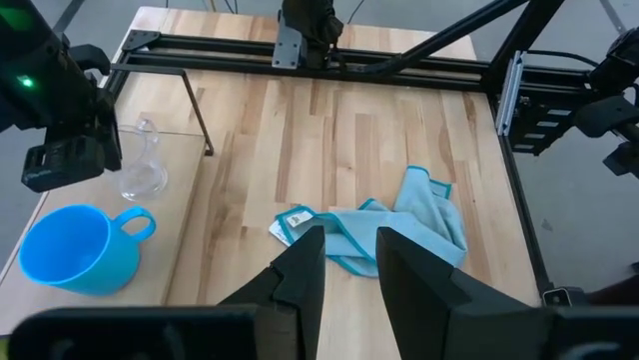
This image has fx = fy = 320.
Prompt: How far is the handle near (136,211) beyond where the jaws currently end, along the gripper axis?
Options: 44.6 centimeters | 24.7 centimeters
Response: 24.7 centimeters

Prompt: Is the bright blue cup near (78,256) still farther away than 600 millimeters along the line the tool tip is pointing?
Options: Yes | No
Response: No

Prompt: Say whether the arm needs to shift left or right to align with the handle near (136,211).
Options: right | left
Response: left

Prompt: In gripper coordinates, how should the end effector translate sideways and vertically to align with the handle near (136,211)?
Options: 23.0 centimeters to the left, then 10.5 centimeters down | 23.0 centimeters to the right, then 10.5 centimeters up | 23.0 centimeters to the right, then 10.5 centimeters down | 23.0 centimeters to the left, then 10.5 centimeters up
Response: 23.0 centimeters to the left, then 10.5 centimeters down

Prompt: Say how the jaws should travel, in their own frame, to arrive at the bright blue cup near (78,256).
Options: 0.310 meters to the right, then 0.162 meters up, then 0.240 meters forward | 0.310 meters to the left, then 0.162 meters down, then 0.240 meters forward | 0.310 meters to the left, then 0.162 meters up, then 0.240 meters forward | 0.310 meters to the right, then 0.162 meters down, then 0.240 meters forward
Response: 0.310 meters to the left, then 0.162 meters down, then 0.240 meters forward

